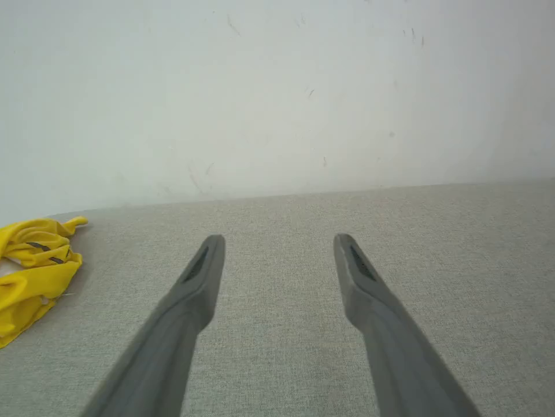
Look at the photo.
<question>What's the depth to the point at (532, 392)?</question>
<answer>It's roughly 18.1 centimetres from the lens.</answer>
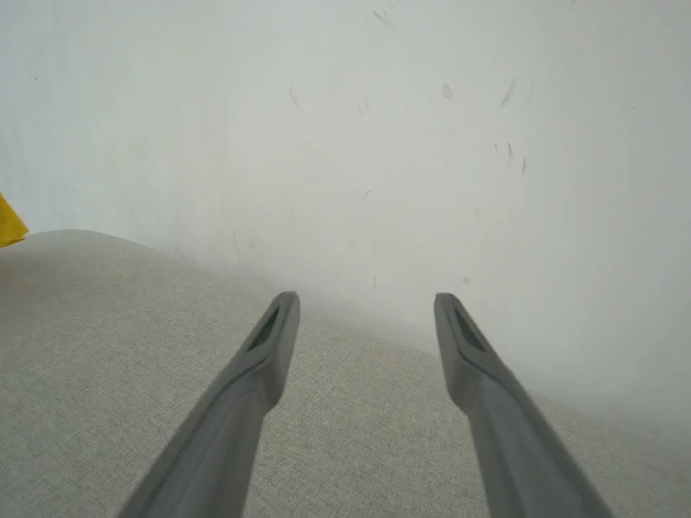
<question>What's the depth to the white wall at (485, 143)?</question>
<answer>It's roughly 36.6 centimetres from the lens.</answer>
